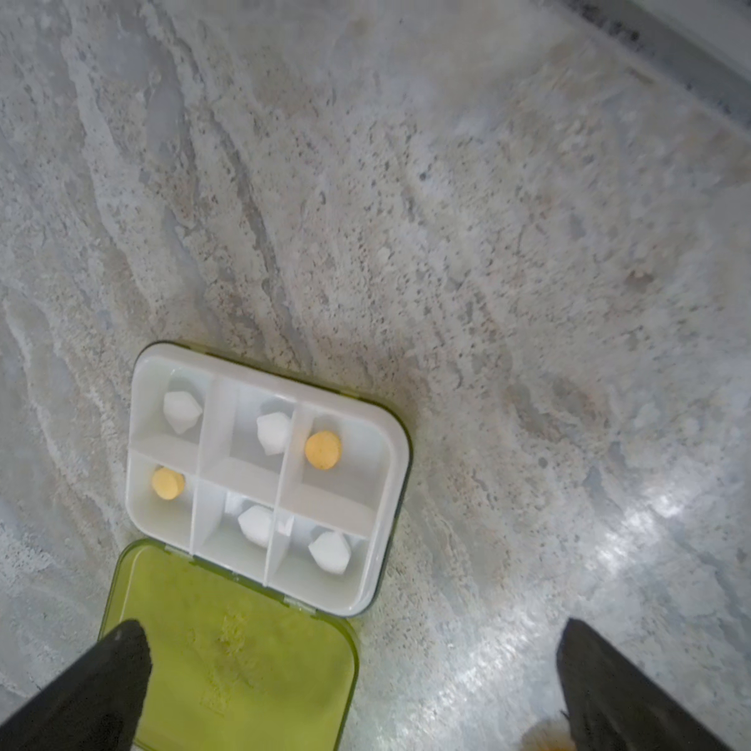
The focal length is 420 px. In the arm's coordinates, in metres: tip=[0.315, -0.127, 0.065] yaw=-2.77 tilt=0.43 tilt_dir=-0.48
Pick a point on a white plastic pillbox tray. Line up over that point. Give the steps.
White plastic pillbox tray: at (345, 499)
Going straight down, the gripper lands at: (386, 550)
Gap right in the image ≈ -0.017 m
Gap up in the image ≈ 0.011 m
Image right, in the arm's axes = (cos(yaw), sin(yaw)) = (cos(-2.77), sin(-2.77)) = (-0.932, -0.363)
Image up, in the arm's axes = (-sin(yaw), cos(yaw)) = (0.363, -0.932)
Move = gap right × image right + gap up × image up = -0.017 × (-0.932, -0.363) + 0.011 × (0.363, -0.932) = (0.020, -0.004) m
Target = tip + move = (0.315, -0.127) + (0.020, -0.004) = (0.335, -0.131) m
Length of the move = √(0.020² + (-0.004)²) = 0.02040 m
Lined up before the move (within 0.02 m)? 0.02040 ≥ 0.02, so no
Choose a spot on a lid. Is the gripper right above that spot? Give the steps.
Lid: at (258, 663)
Going straight down, the gripper lands at: (386, 550)
Gap right in the image ≈ -0.056 m
Gap up in the image ≈ -0.060 m
Image right, in the arm's axes = (cos(yaw), sin(yaw)) = (cos(-2.77), sin(-2.77)) = (-0.932, -0.363)
Image up, in the arm's axes = (-sin(yaw), cos(yaw)) = (0.363, -0.932)
Move = gap right × image right + gap up × image up = -0.056 × (-0.932, -0.363) + (-0.060) × (0.363, -0.932) = (0.030, 0.076) m
Target = tip + move = (0.315, -0.127) + (0.030, 0.076) = (0.345, -0.051) m
Length of the move = √(0.030² + 0.076²) = 0.082 m
Lined up (within 0.02 m)? 0.082 ≥ 0.02, so no
